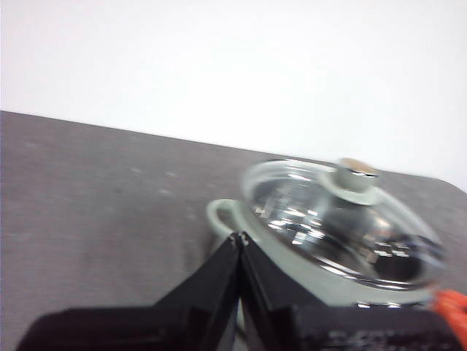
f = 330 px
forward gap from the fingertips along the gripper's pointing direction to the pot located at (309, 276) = 126 millimetres
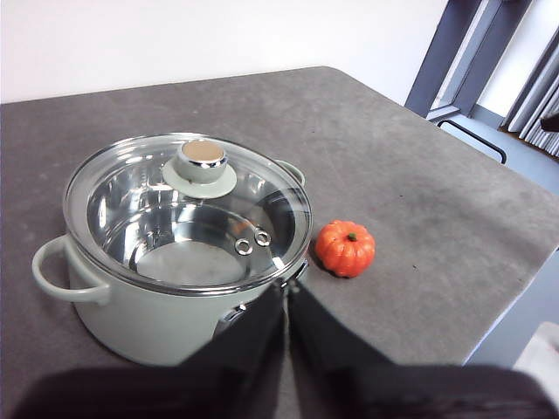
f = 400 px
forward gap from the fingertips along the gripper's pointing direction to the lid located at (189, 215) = 349 millimetres
